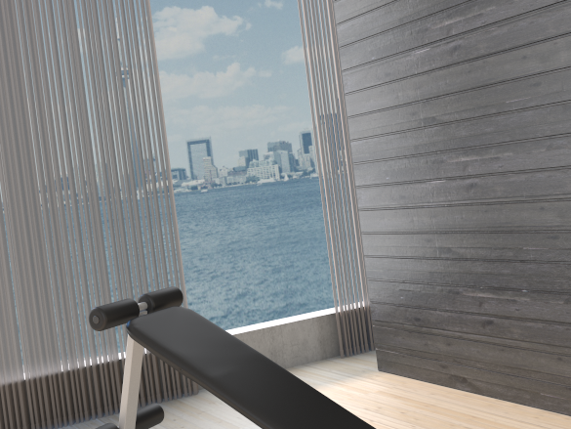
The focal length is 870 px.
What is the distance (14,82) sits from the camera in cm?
431

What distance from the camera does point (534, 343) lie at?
3.66m

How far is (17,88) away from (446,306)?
7.76 ft

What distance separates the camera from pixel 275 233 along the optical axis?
34.0m

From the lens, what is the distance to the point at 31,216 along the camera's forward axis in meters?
4.35

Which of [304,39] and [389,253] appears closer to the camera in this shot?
[389,253]

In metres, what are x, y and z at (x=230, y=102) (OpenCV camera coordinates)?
(-2.14, -4.40, 33.80)

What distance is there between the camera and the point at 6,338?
4258 mm

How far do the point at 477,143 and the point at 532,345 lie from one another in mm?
900

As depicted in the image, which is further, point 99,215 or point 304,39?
point 304,39

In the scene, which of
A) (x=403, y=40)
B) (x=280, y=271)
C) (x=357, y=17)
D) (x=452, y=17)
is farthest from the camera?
(x=280, y=271)

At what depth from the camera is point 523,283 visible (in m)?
3.67

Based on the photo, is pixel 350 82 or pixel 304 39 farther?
pixel 304 39

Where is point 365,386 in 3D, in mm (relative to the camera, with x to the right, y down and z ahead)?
(409, 876, 4439)

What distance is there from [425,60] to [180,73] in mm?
30518

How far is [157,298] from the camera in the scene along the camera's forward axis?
315cm

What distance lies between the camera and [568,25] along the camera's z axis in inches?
129

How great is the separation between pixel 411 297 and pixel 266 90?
29887 mm

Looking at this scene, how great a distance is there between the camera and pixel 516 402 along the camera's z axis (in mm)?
3803

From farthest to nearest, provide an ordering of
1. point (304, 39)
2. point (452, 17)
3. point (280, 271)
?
1. point (280, 271)
2. point (304, 39)
3. point (452, 17)

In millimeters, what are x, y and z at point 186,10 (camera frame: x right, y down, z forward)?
(-3856, -7978, 33698)

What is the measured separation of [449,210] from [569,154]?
0.79 metres

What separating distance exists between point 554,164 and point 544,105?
0.79ft
